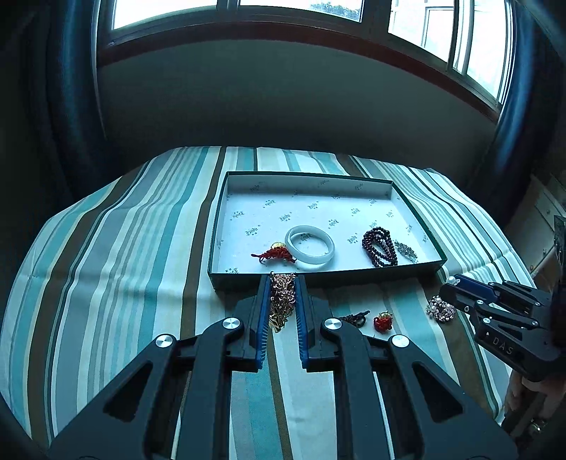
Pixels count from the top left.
<question>How long would a straight line from pixel [167, 101] to pixel [298, 65] be? Report lengths in centimeters. Roughly is fine.</question>
<answer>Around 47 centimetres.</answer>
<question>Need depth of pixel [368, 95] from the camera. Report lengths in centimeters. Roughly is fine.</question>
<answer>It's 66 centimetres away.</answer>
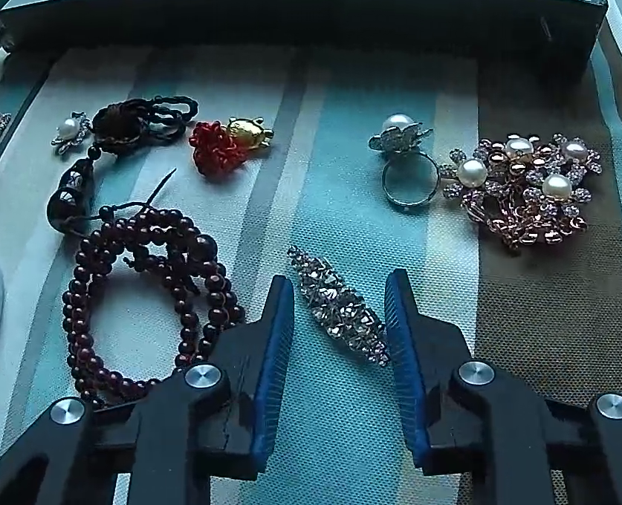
<question>How long would a straight line from pixel [297, 459] to pixel [163, 123] be? Report lengths in centimeters. Roughly is fine.</question>
<answer>Around 13 centimetres.</answer>
<question>Need depth of pixel [326, 433] from the camera. Report lengths in centimeters. Roughly is fine.</question>
<answer>It's 12 centimetres away.</answer>
